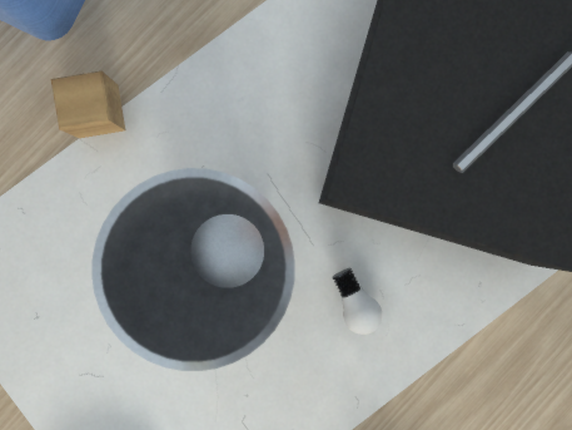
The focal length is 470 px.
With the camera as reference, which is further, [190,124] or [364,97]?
[190,124]

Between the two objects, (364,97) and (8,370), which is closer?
(364,97)

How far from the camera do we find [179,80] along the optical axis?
0.259 metres

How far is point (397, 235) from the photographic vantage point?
0.260 meters

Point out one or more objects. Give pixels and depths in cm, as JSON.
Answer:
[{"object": "box", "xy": [461, 90], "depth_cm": 22.3}, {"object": "bulb", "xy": [357, 305], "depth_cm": 24.1}, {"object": "cup", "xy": [193, 270], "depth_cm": 25.0}, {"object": "block", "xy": [88, 104], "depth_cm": 23.3}]

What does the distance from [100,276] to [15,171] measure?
0.481ft

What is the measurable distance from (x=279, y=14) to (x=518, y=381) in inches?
9.68

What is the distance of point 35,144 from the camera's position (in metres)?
0.259

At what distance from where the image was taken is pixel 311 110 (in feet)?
0.855

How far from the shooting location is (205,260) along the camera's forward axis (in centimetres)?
25.4

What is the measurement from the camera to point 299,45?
0.261 metres

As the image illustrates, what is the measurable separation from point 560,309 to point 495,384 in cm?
5.6

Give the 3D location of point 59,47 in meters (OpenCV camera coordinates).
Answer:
(-0.126, -0.094, 0.260)

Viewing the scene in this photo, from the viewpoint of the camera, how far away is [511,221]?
0.728ft

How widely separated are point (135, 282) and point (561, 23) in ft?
0.749

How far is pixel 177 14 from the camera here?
26.2cm

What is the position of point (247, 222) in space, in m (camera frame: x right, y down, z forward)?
(-0.021, 0.004, 0.255)
